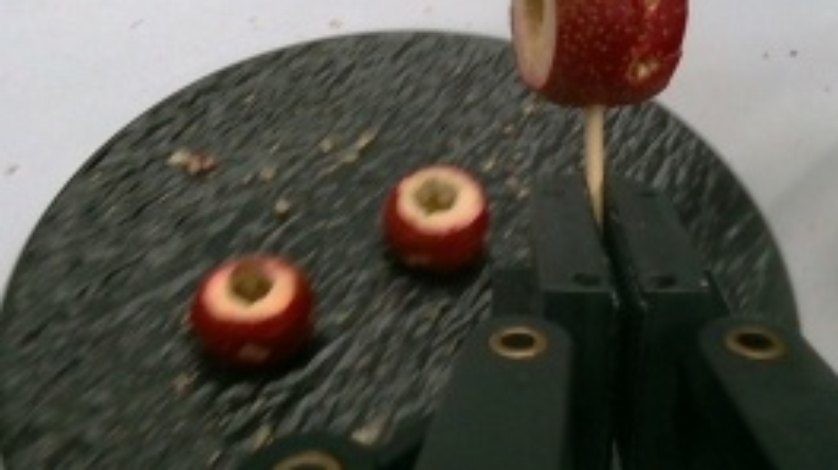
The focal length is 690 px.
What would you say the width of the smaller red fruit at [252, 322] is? 28 mm
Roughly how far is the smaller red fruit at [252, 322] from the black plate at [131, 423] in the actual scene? 34 mm
